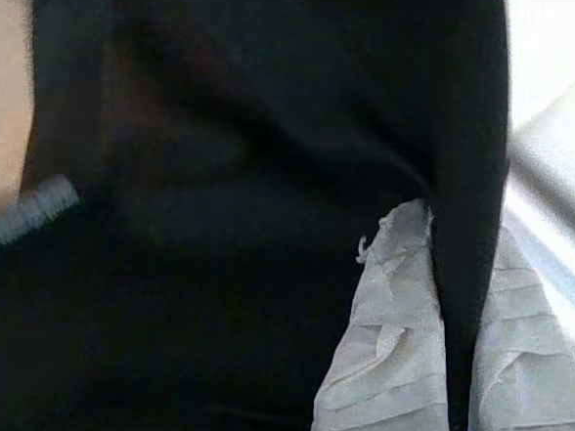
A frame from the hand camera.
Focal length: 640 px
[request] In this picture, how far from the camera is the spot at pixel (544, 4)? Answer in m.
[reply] approximately 0.648 m
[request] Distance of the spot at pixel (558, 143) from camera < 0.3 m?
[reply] no
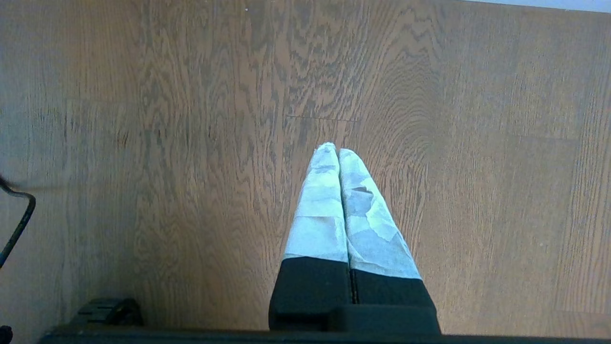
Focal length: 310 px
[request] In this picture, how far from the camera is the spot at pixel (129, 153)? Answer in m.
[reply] approximately 0.558 m
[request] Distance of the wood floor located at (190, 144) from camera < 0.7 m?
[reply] yes
